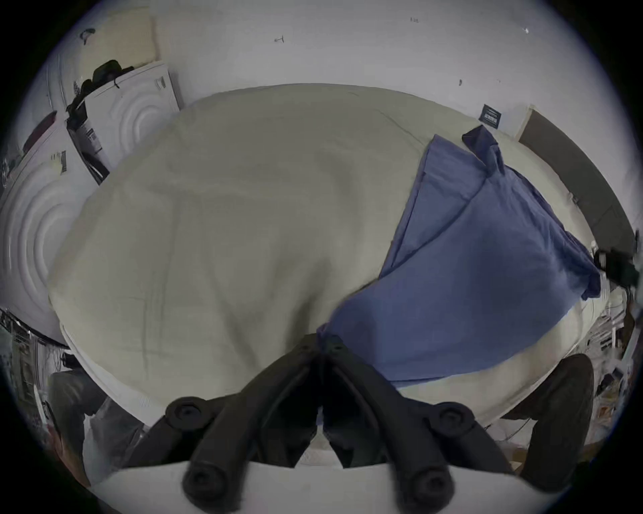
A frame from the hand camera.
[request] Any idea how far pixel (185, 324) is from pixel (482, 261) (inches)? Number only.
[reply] 12.4
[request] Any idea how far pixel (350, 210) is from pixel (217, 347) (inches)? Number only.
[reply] 6.8
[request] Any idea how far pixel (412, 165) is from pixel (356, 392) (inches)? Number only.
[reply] 11.0
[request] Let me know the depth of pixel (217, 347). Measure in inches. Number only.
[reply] 4.9
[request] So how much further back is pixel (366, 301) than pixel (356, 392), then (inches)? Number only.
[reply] 3.6
